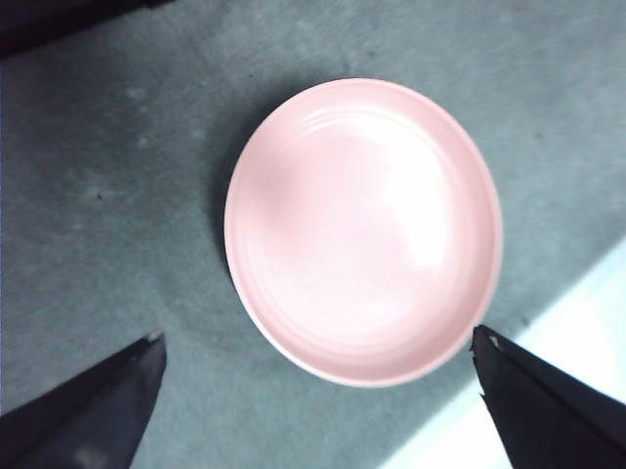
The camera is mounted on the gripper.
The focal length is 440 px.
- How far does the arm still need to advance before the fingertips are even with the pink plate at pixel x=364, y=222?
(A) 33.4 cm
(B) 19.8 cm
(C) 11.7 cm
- B
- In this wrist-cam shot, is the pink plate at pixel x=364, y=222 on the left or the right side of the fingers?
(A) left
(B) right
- B
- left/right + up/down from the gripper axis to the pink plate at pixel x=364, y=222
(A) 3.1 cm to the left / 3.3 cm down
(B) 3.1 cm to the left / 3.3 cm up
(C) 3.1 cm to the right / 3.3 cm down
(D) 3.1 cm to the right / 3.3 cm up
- C
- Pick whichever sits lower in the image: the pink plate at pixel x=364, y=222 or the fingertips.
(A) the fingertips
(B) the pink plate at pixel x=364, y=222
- A
